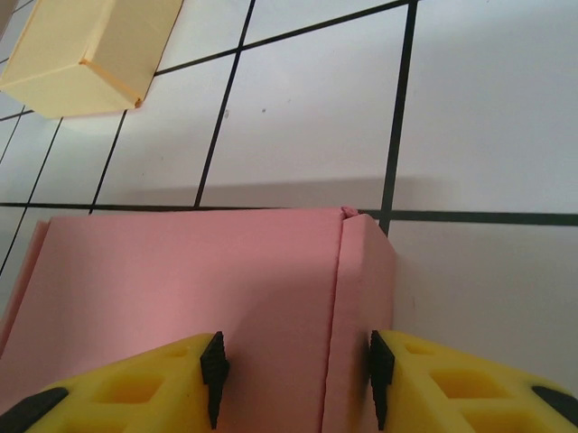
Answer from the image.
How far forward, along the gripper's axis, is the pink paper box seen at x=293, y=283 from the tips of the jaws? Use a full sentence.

Along where the gripper points, the separation between its tips and the pink paper box seen at x=293, y=283 is 1.0 cm.

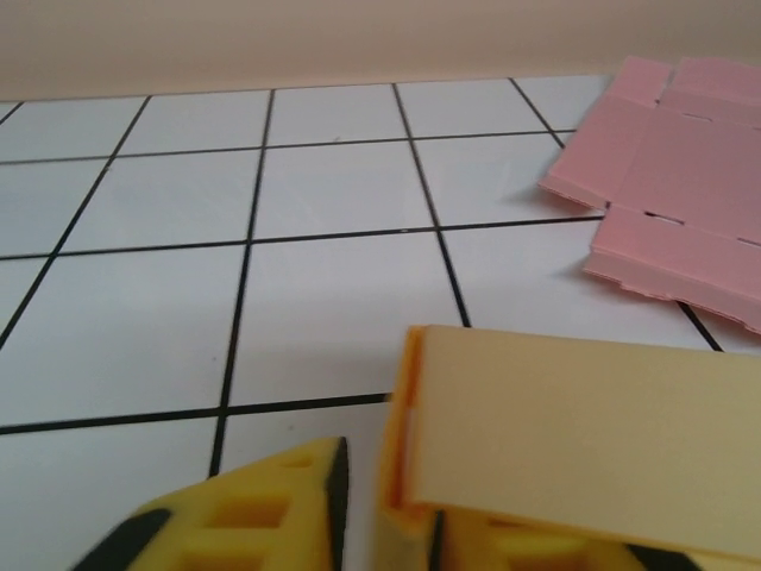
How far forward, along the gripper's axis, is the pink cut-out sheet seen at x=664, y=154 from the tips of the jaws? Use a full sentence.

Along where the gripper points, the separation between its tips and the pink cut-out sheet seen at x=664, y=154 is 24.1 cm.

